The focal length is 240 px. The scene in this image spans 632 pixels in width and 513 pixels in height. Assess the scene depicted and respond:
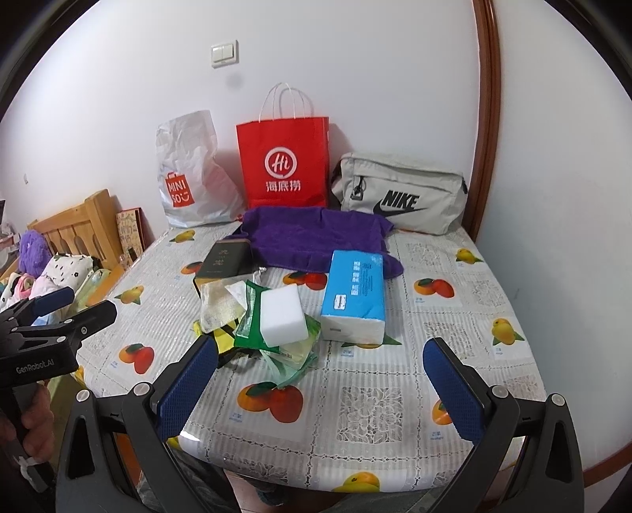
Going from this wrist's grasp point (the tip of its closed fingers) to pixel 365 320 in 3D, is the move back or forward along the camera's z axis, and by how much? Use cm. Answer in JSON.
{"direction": "forward", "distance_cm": 18.1}

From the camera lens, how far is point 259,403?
10.44 inches

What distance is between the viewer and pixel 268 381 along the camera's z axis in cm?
29.2

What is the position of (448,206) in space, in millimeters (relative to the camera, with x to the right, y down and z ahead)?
(335, -163, 561)

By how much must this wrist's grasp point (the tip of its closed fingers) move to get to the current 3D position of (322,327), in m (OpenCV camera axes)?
(0.001, 0.045, 0.200)

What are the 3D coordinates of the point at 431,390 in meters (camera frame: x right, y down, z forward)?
(0.146, 0.161, 0.268)

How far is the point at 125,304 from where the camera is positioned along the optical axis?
390 millimetres

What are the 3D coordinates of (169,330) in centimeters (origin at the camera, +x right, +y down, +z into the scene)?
(-26.1, 10.7, 35.0)

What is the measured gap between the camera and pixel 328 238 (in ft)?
1.851

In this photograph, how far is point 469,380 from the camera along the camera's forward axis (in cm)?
7.0

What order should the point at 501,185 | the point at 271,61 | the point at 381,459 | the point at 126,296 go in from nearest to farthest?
the point at 381,459
the point at 126,296
the point at 271,61
the point at 501,185

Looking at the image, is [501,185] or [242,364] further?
[501,185]

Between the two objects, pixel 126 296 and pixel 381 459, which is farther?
pixel 126 296

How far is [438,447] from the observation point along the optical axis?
20.3 centimetres

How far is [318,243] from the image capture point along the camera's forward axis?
54.9 cm

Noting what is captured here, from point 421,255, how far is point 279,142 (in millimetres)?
444

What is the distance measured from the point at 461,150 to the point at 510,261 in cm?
38.1

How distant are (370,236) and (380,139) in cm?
33.7

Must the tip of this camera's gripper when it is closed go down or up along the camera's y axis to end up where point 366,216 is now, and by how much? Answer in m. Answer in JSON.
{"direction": "up", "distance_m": 0.165}

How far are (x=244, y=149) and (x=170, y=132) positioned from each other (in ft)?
0.690

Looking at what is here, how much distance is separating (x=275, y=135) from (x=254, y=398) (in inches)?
22.56

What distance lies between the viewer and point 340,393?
278mm

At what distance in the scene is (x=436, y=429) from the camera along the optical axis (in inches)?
8.76

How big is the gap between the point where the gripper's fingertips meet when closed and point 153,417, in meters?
0.095

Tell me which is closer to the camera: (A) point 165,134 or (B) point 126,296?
(B) point 126,296

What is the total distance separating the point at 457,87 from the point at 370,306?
72.5 cm

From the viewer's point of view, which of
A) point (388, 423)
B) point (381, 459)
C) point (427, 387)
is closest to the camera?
point (381, 459)
